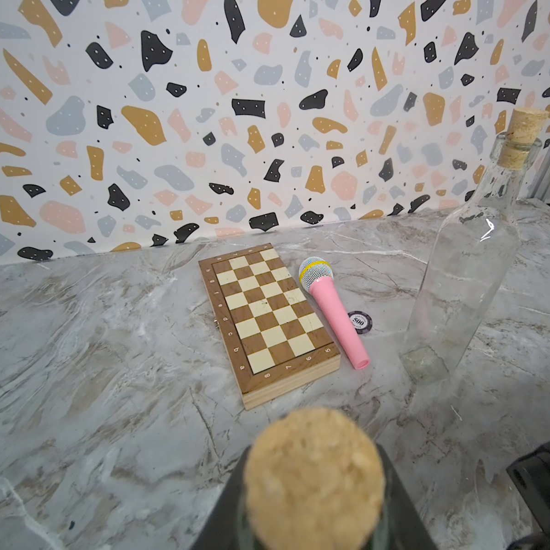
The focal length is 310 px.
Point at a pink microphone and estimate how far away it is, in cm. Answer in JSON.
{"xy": [316, 273], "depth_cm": 44.2}
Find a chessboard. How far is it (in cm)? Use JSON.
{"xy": [282, 352], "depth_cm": 36.2}
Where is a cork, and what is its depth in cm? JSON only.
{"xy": [313, 468], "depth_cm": 7.1}
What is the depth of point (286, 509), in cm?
6.5
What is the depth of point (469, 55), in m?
0.53
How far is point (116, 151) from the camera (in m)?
0.48
